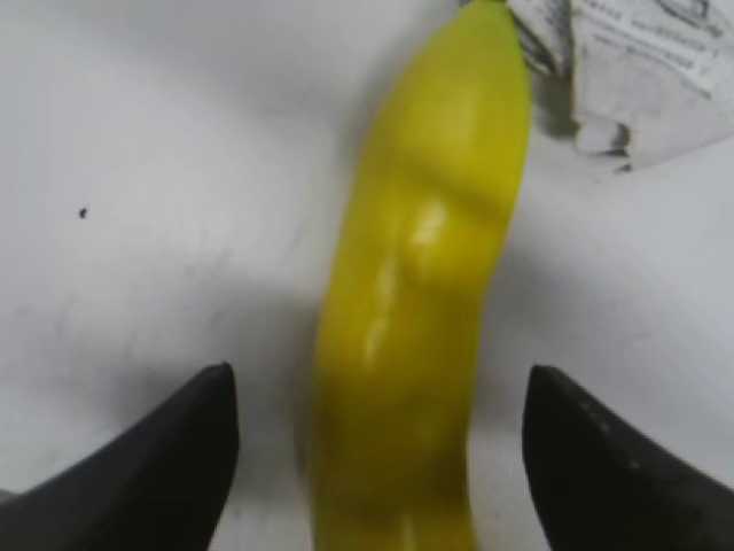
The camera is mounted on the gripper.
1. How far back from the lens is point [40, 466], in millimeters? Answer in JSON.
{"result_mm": 140}
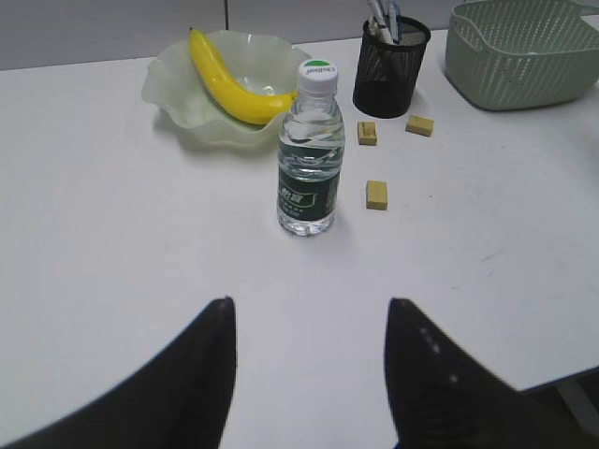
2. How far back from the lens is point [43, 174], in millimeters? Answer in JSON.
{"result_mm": 493}
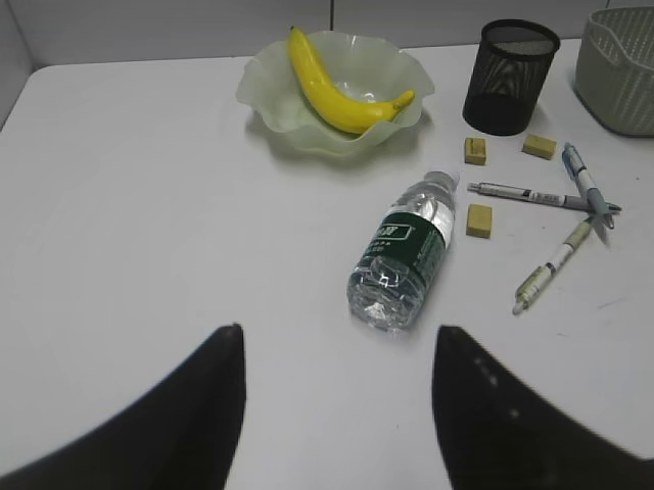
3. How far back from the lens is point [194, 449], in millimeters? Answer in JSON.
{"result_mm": 83}
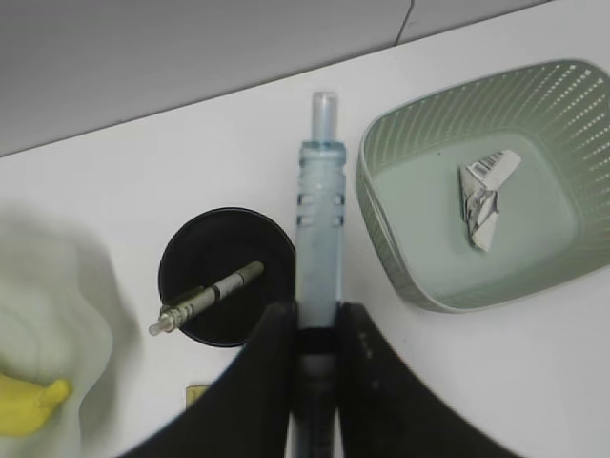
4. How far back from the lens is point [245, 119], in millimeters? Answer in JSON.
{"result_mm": 422}
